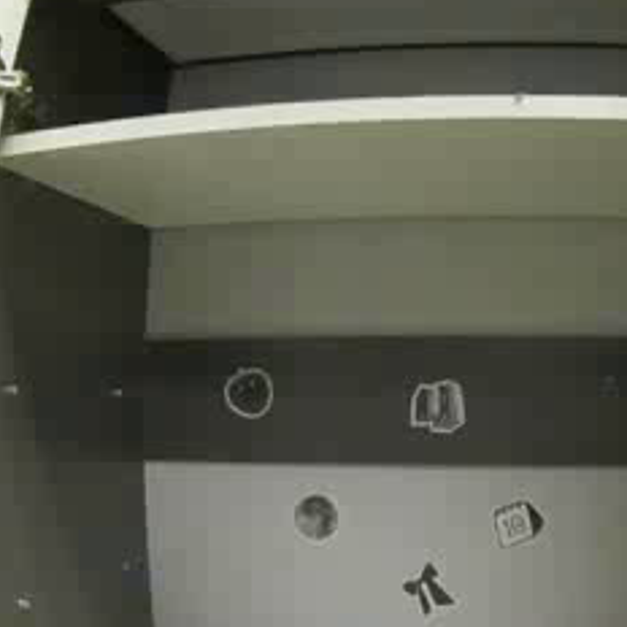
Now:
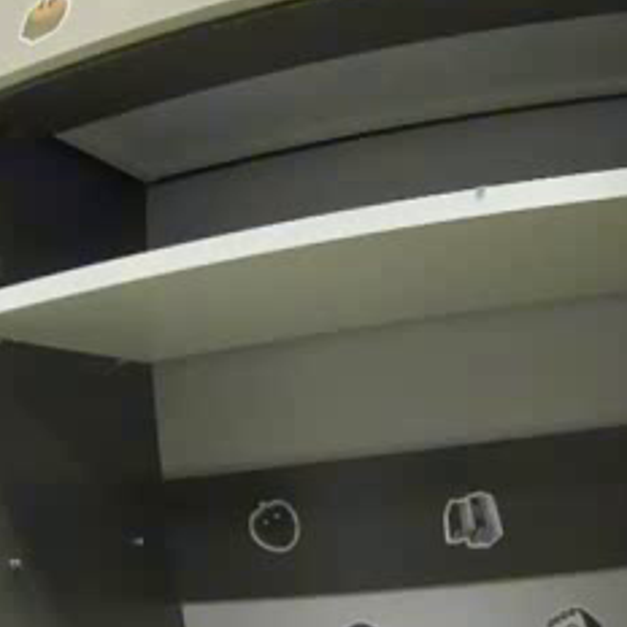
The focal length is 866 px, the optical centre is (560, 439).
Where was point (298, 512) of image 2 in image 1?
[273, 382]
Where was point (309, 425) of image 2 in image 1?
[295, 307]
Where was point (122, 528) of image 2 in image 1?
[104, 378]
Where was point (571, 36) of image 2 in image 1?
out of view
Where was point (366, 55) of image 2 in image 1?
out of view
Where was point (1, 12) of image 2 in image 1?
out of view
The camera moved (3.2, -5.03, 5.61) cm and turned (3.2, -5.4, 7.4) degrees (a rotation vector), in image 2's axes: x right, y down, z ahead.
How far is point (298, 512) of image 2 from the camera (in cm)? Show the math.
Match in image 1: (273, 382)
Lens distortion: too large to triangulate
Depth by eye ≈ 68.7 cm
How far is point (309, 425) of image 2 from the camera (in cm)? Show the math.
Match in image 1: (295, 307)
Lens distortion: too large to triangulate
Depth by eye ≈ 68.7 cm
